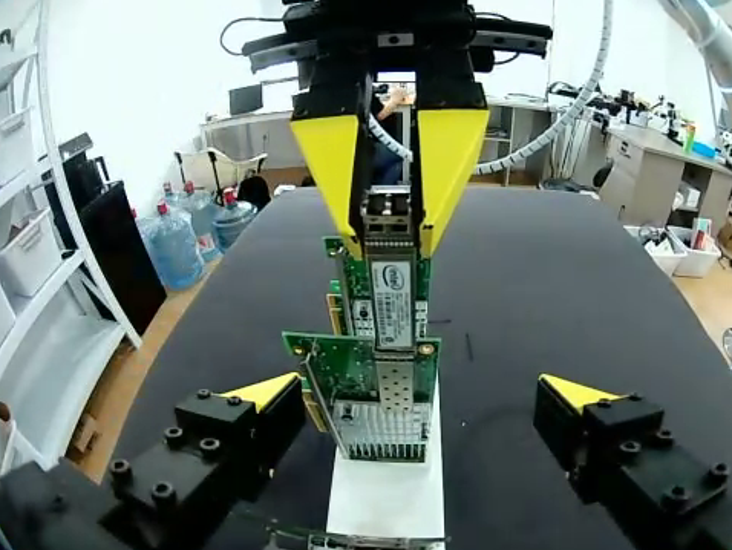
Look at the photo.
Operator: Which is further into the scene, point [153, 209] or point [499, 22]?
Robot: point [153, 209]
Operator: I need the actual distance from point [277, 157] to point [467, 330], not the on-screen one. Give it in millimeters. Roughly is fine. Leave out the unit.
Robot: 3208
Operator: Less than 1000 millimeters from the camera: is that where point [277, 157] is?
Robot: No
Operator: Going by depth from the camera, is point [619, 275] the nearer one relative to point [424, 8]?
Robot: No
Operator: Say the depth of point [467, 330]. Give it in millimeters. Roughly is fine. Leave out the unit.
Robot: 317
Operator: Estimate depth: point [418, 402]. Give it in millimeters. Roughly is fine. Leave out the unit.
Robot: 148
